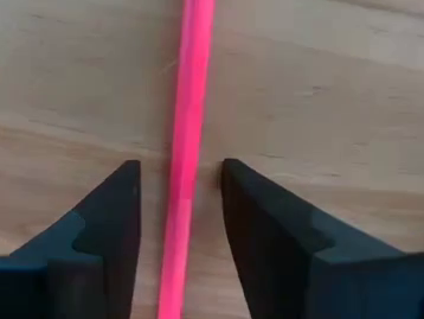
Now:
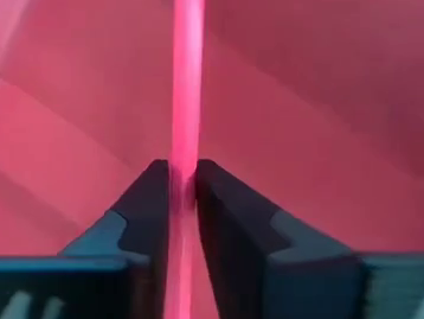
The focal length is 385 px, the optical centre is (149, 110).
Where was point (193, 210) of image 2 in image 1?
on the gripper
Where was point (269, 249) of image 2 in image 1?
on the gripper
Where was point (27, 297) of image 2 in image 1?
on the gripper
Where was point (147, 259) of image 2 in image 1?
on the gripper
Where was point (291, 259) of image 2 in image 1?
on the gripper
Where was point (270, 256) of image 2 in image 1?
on the gripper
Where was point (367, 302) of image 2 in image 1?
on the gripper
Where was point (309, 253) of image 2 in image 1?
on the gripper
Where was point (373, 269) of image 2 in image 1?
on the gripper
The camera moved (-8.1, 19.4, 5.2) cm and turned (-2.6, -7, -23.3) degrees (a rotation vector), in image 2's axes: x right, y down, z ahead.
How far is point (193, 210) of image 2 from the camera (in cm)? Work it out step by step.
In image 1: it moves with the camera, so can't triangulate
Depth ≈ 10.4 cm
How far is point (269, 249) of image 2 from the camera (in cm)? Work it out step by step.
In image 1: it moves with the camera, so can't triangulate
Depth ≈ 6.1 cm
